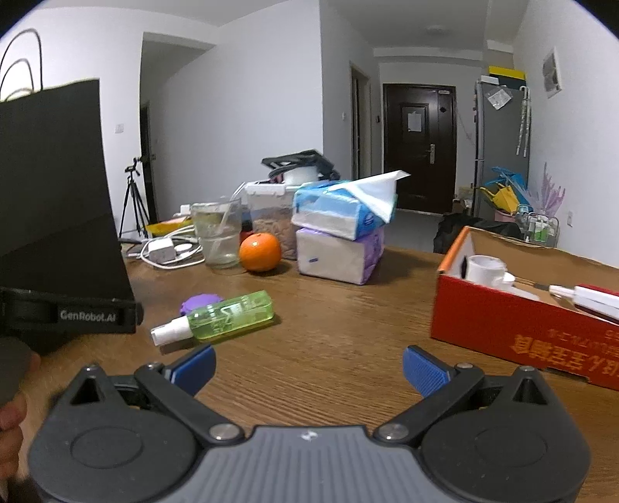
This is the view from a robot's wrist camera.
Q: Find the depth of pixel (366, 402).
A: ~7.9in
Q: Distance to pixel (421, 155) exceeds distance to the orange-red cardboard box seen at (503, 329) by how much?
A: ~148.6in
Q: depth of pixel (289, 456)
A: ~1.9in
Q: How much distance lies between the orange-red cardboard box seen at (503, 329) and pixel (474, 252), point to point?
A: ~9.1in
Q: What distance separates pixel (123, 408) from the camera?
A: ~2.2in
Q: Compare pixel (237, 350) with pixel (474, 252): which one is closer to the camera?
A: Pixel (237, 350)
Q: How far does the camera sit from pixel (139, 431)?
A: ~1.9in
